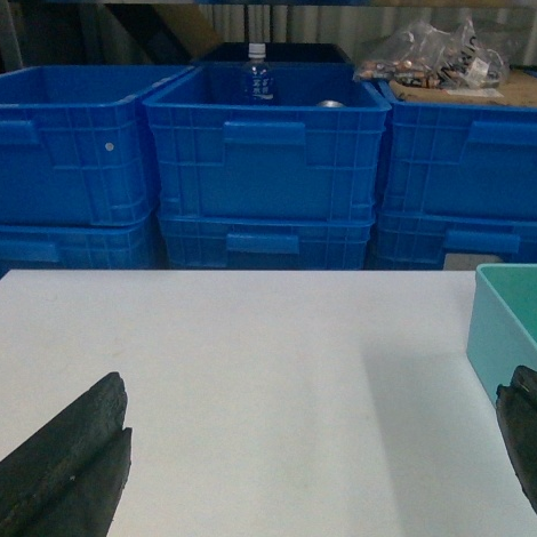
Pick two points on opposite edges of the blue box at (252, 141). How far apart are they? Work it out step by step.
Real size ≈ 29.1 cm
Endpoints: (155, 141), (378, 143)
Size in the image = √((378 - 155)² + (143 - 141)²) = 223 px
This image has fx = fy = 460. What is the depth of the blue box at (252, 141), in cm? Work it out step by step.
Depth = focal length × real size / size in the image = 460 × 29.1 / 223 = 60.0 cm
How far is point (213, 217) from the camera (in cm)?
66.0
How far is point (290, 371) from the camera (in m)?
0.47
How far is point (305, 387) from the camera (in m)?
0.45
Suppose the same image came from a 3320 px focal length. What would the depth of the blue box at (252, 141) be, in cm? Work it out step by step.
Depth = focal length × real size / size in the image = 3320 × 29.1 / 223 = 433.2 cm
